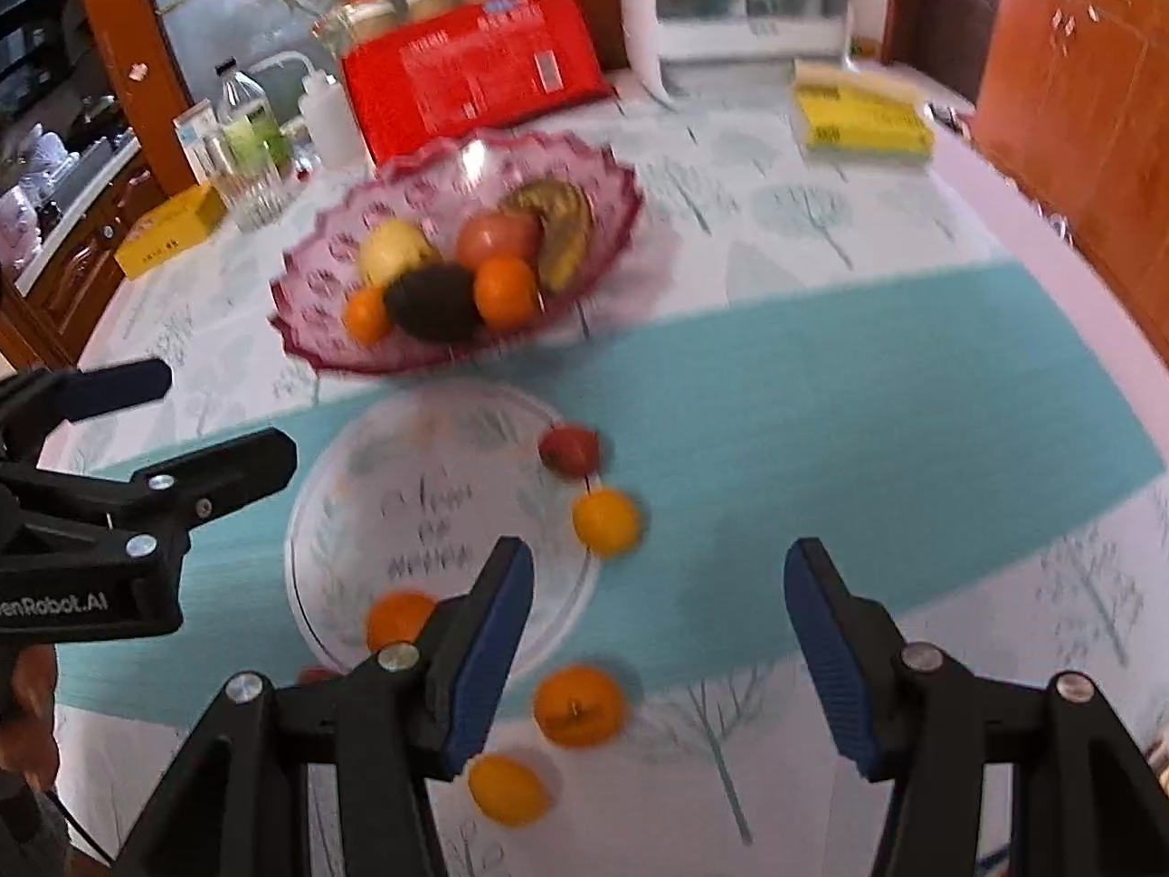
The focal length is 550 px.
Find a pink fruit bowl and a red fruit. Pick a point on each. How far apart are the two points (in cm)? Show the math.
Pink fruit bowl: at (447, 183), depth ~ 42.9 cm
Red fruit: at (567, 449), depth ~ 28.4 cm
Gap across the image ~ 25.4 cm
Depth gap = 42.9 - 28.4 = 14.5 cm
Total distance = sqrt(gap across the image**2 + depth gap**2) = sqrt(25.4**2 + 14.5**2) = 29.2 cm
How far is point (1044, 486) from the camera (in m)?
0.280
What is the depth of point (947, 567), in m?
0.259
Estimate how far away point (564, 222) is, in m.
0.350
